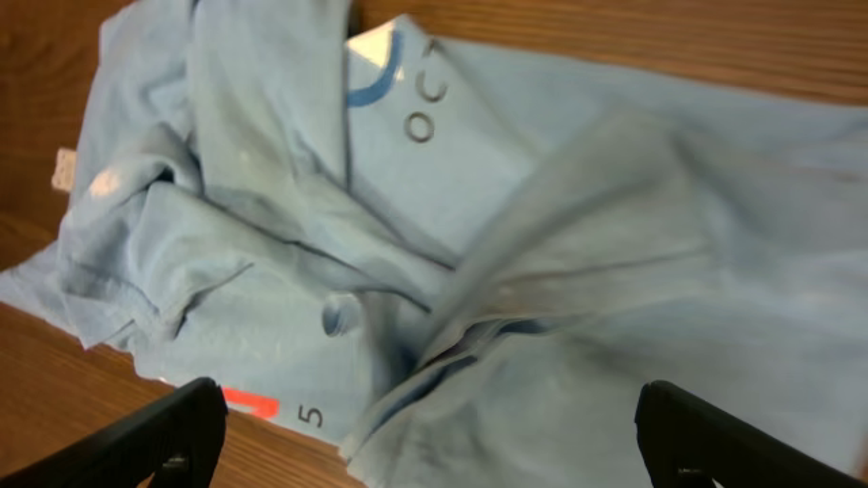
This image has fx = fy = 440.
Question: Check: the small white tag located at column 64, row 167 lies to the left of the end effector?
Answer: Yes.

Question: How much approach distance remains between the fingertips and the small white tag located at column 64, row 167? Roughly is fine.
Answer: ~21 cm.

